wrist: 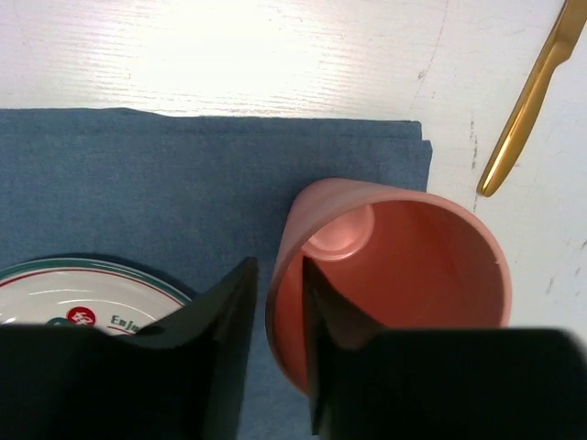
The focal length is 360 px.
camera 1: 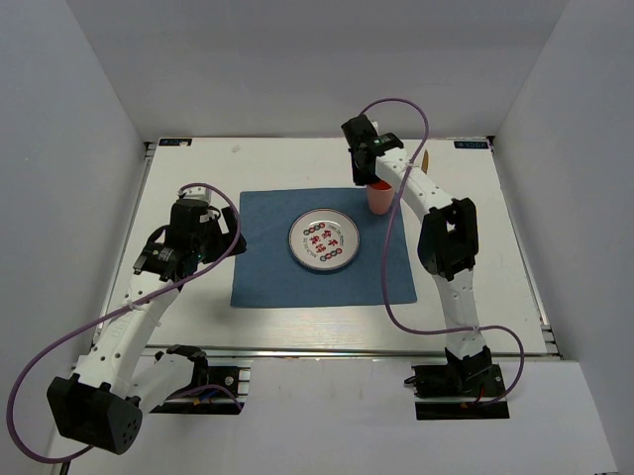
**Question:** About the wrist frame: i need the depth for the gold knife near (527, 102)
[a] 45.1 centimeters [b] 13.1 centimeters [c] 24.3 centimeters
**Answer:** c

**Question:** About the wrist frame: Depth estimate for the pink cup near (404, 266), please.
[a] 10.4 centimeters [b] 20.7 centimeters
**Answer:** b

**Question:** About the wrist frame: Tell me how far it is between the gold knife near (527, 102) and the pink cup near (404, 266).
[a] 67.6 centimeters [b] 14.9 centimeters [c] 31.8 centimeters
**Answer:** b

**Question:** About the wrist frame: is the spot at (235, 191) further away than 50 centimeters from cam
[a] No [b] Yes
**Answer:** a

